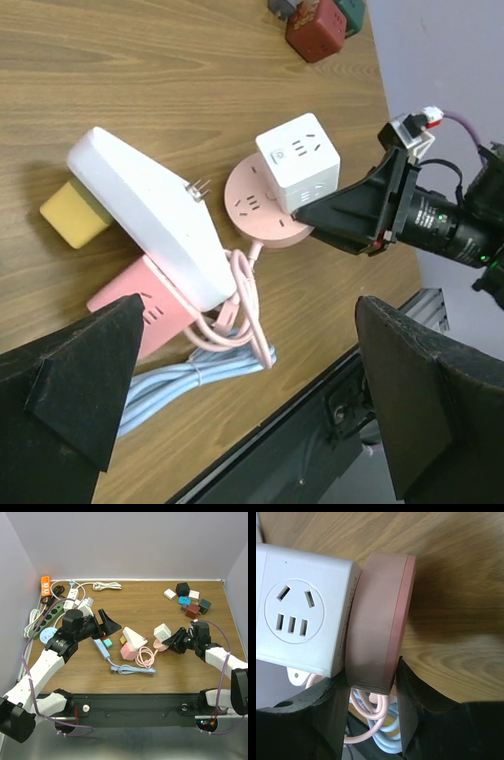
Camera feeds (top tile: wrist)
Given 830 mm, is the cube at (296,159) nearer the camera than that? yes
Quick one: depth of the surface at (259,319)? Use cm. Around 46.8 cm.
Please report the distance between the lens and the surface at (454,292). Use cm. Somewhere near 79.9 cm.
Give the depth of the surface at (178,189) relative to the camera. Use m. Maybe 0.345 m.
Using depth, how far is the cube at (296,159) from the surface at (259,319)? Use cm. Straight line: 19.1 cm.
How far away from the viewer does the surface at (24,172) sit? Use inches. It's 12.2 in away.
